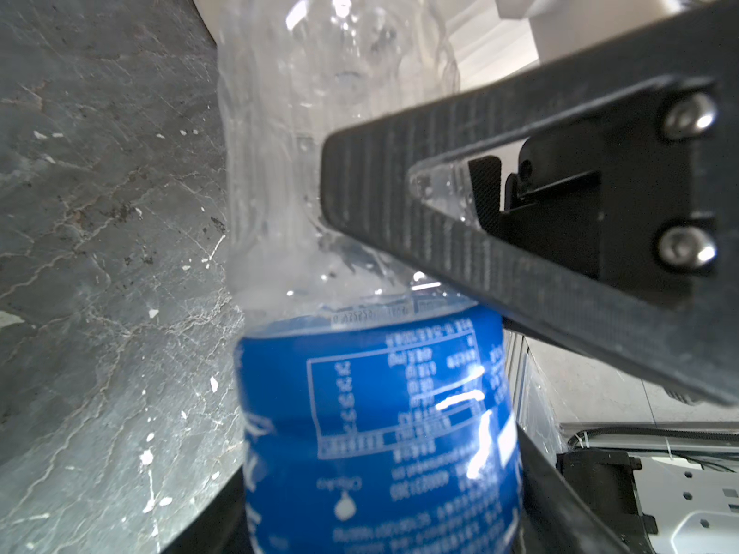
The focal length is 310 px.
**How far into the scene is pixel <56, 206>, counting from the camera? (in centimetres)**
14.5 centimetres.

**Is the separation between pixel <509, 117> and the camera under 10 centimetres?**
yes

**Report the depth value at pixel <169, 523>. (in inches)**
Close to 5.9 inches.

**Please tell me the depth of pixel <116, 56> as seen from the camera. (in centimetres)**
Close to 17.4 centimetres.

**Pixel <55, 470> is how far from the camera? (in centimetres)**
13.1 centimetres or so.

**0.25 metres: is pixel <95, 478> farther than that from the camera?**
no

